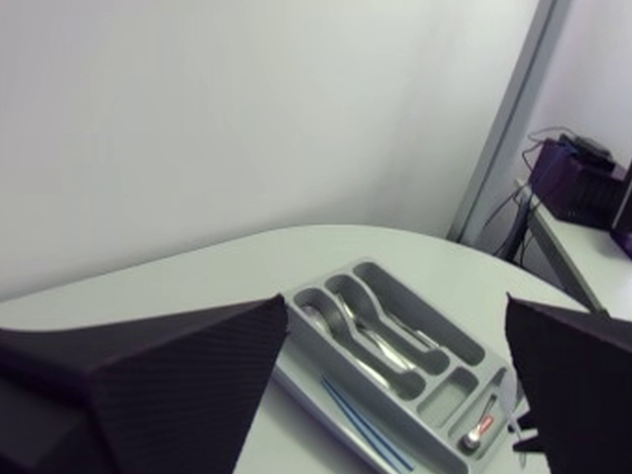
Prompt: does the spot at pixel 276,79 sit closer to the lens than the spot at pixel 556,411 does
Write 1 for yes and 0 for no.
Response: 0

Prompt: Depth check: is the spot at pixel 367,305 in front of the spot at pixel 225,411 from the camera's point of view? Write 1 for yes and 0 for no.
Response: 0

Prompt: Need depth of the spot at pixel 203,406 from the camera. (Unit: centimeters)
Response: about 7.4 cm

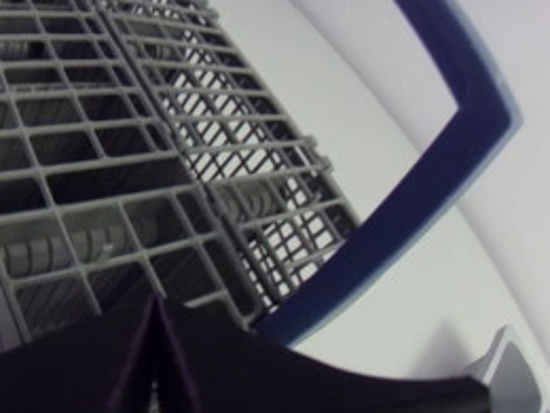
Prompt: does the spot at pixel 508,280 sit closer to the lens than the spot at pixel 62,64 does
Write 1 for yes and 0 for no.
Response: 0

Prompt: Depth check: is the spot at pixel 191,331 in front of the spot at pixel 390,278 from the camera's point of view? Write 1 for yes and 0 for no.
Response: 1

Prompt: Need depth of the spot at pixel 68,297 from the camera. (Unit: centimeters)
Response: about 10.5 cm

